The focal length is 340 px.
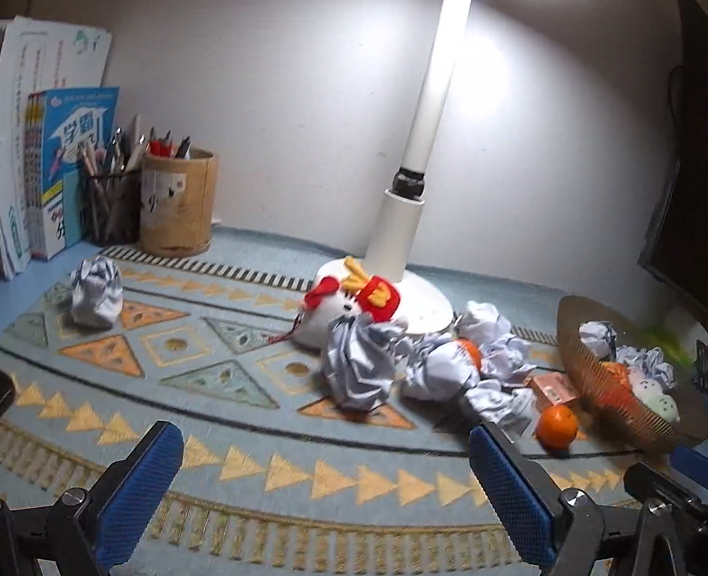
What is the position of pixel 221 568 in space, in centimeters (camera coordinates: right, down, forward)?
(-6.1, 13.1, 11.2)

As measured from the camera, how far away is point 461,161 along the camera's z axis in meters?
0.417

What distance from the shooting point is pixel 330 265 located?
401 millimetres

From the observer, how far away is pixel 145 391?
19.3 cm

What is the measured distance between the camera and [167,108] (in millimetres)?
367

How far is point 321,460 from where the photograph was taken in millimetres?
190

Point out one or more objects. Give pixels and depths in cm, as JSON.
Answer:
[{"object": "patterned mat", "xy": [239, 488], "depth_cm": 15.6}, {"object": "red bow", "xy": [321, 291], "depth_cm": 27.0}]

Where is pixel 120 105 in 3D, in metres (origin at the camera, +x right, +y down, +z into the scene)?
(-0.319, -0.274, 0.351)

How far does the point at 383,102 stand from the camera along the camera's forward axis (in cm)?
38.3

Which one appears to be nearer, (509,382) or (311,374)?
(311,374)

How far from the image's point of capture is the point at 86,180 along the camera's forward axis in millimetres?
324

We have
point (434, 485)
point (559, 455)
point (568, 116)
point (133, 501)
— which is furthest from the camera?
point (568, 116)

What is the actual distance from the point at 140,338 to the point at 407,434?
223 millimetres

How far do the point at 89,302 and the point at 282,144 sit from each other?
29.6cm

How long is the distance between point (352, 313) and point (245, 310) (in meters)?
0.108

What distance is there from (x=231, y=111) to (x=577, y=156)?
48.7 centimetres

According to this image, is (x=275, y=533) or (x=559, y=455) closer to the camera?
(x=275, y=533)

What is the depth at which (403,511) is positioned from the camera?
0.169 m
